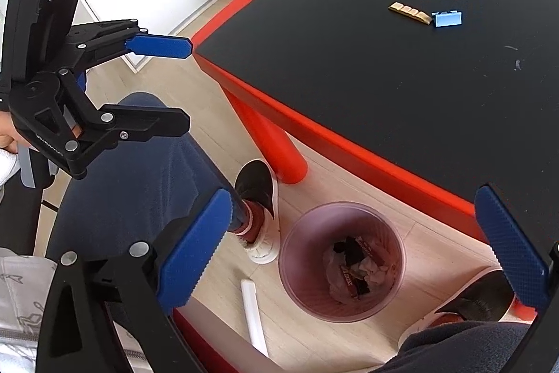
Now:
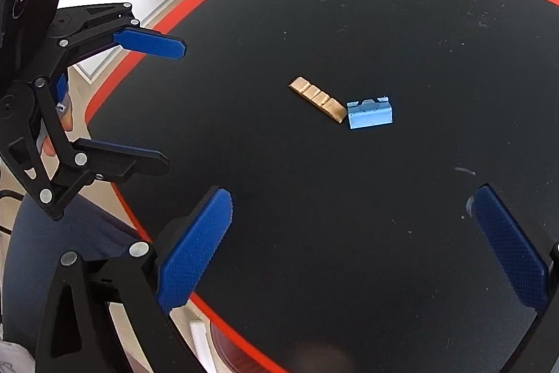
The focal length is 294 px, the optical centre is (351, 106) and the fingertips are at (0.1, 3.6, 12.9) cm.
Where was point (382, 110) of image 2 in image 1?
[456, 13]
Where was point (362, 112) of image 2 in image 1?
[444, 14]
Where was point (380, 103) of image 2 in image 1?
[451, 13]
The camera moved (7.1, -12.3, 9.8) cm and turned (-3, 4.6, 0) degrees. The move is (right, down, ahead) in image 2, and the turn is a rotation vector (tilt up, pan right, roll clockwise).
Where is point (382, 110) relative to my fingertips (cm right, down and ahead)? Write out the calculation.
In image 1: (456, 13)
Lens distortion: too large to triangulate
Depth by eye ≈ 21.1 cm
Right of the camera = (x - centre x) * depth / focal length = (382 - 351) * 21.1 / 294 = 2.2 cm
Down from the camera = (y - centre y) * depth / focal length = (110 - 106) * 21.1 / 294 = 0.3 cm
From the fingertips = (right, down, depth) - fingertips = (2.2, 0.3, 21.1) - (0.1, 3.6, 12.9) = (2.1, -3.3, 8.2) cm
Would the fingertips close on that exact spot? no
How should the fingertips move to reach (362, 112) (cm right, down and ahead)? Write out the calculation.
In image 1: (444, 14)
Lens distortion: too large to triangulate
Depth by eye ≈ 21.0 cm
Right of the camera = (x - centre x) * depth / focal length = (362 - 351) * 21.0 / 294 = 0.8 cm
Down from the camera = (y - centre y) * depth / focal length = (112 - 106) * 21.0 / 294 = 0.4 cm
From the fingertips = (right, down, depth) - fingertips = (0.8, 0.4, 21.0) - (0.1, 3.6, 12.9) = (0.7, -3.2, 8.1) cm
Would the fingertips close on that exact spot? no
